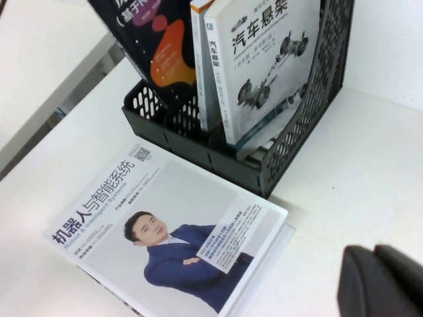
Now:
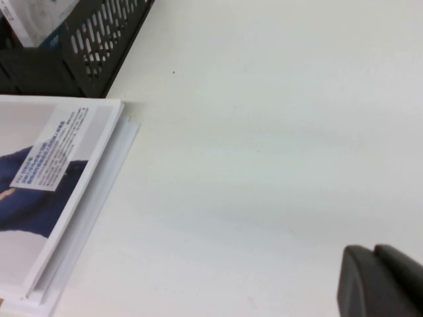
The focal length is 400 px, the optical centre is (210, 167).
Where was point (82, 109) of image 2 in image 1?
[256, 206]
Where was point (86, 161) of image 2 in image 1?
[252, 257]
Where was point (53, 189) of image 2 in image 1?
[226, 272]
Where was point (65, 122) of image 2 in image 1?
[242, 213]
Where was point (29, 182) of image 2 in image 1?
[210, 257]
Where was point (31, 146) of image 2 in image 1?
[215, 225]
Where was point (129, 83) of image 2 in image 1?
[293, 184]
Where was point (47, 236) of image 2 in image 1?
[218, 312]
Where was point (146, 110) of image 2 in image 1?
[303, 217]
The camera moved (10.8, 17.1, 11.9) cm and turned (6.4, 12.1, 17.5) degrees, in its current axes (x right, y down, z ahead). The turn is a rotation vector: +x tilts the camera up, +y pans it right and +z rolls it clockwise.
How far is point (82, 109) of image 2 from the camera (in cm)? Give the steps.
Match in image 1: (256, 206)
Lens distortion: small
Without the rotation = (256, 206) rotated by (-6.4, -12.1, -17.5) degrees = (189, 248)
Shift in y = 248 − 109 = 139 px
Pixels from centre = 248 − 167 = 81 px
Depth = (focal length × move down − pixels from centre × move ahead) ÷ shift = (400 × 17.1 − 81 × 11.9) ÷ 139 = (6840 − 963.9) ÷ 139 = 5876.1 ÷ 139 = 42.3 cm
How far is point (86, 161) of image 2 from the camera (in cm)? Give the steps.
Match in image 1: (252, 257)
Lens distortion: small
Without the rotation = (252, 257) rotated by (-6.4, -12.1, -17.5) degrees = (201, 300)
Shift in y = 300 − 161 = 139 px
Pixels from centre = 300 − 167 = 133 px
Depth = (focal length × move down − pixels from centre × move ahead) ÷ shift = (400 × 17.1 − 133 × 11.9) ÷ 139 = (6840 − 1582.7) ÷ 139 = 5257.3 ÷ 139 = 37.8 cm
